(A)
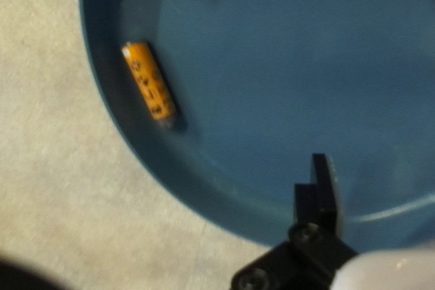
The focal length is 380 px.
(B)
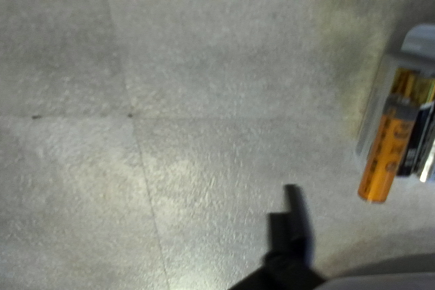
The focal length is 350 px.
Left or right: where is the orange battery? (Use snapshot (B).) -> right
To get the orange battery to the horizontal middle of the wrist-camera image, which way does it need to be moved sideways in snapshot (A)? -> right
